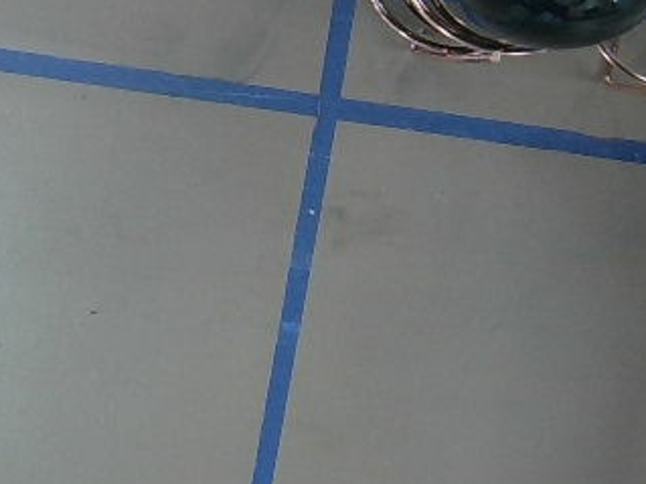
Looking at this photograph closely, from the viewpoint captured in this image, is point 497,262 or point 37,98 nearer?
point 37,98

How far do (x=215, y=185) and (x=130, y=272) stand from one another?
0.06 meters

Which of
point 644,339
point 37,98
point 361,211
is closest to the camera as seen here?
point 37,98

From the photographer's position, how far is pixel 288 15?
41.5 centimetres

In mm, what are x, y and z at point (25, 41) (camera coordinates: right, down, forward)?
(-131, -88, 403)

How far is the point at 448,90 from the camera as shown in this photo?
1.410ft

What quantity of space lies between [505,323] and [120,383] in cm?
18.6

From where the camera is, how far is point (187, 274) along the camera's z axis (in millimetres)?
433

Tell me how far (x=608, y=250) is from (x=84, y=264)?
9.65 inches

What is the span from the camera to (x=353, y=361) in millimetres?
451

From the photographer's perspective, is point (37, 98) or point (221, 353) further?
point (221, 353)

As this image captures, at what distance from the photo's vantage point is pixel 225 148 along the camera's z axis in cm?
42.3

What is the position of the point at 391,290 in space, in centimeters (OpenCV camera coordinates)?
(3.2, 2.3, 44.6)

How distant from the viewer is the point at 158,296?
17.05 inches

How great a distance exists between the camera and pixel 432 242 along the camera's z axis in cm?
44.3

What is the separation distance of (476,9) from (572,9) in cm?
2.6

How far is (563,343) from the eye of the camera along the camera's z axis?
0.46 meters

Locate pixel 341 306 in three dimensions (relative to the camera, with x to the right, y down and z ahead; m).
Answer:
(0.008, 0.031, 0.445)

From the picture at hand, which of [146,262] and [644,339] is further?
[644,339]

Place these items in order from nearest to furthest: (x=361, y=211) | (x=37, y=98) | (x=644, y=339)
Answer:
(x=37, y=98)
(x=361, y=211)
(x=644, y=339)

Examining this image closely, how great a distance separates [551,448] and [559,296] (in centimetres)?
7.7

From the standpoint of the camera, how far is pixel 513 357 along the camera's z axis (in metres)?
0.46

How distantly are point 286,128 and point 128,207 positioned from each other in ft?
0.26
